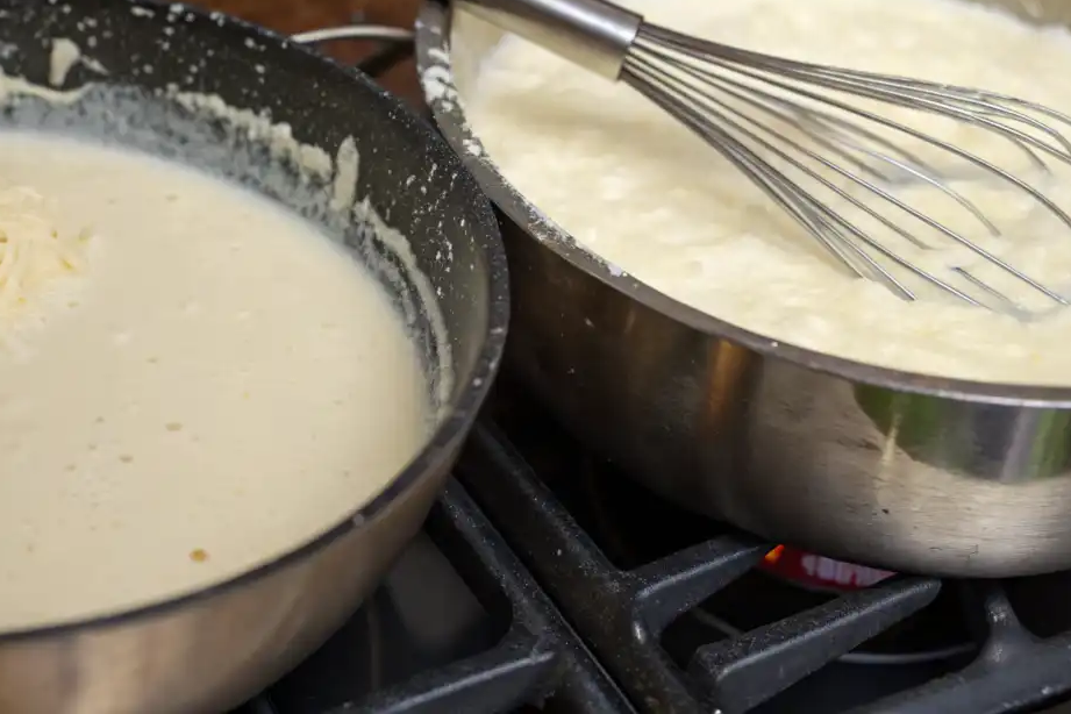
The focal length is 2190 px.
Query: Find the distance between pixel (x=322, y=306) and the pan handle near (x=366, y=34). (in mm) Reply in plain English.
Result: 117 millimeters
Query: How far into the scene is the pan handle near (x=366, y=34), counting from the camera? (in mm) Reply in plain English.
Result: It's 872 millimeters away.
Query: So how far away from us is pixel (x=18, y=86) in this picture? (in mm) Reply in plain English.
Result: About 893 millimeters.
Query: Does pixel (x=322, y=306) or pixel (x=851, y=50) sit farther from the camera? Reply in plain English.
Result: Probably pixel (x=851, y=50).
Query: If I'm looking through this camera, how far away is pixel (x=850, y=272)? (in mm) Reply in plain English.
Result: Maybe 832 millimeters.
